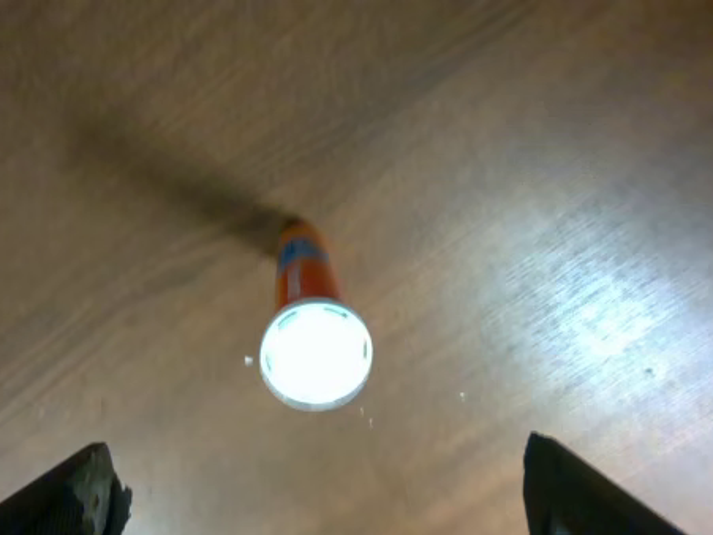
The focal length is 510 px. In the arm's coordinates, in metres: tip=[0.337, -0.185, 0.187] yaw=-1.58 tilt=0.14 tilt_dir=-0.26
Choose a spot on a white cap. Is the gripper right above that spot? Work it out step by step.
White cap: pixel (315, 356)
Spot straight below the gripper: (292, 339)
Offset right in the picture: about 0.007 m
Offset up in the picture: about -0.006 m
Picture right, in the arm's axes = (cos(yaw), sin(yaw)) = (cos(-1.58), sin(-1.58)) = (-0.009, -1.000)
Picture up, in the arm's axes = (-sin(yaw), cos(yaw)) = (1.000, -0.009)
Move = offset right * picture right + offset up * picture up = 0.007 * (-0.009, -1.000) + (-0.006) * (1.000, -0.009) = (-0.006, -0.007) m
New position = tip + move = (0.337, -0.185) + (-0.006, -0.007) = (0.331, -0.192) m
Length of the move = sqrt((-0.006)^2 + (-0.007)^2) = 0.009 m
Lined up (within 0.02 m)? 0.009 < 0.02, so yes
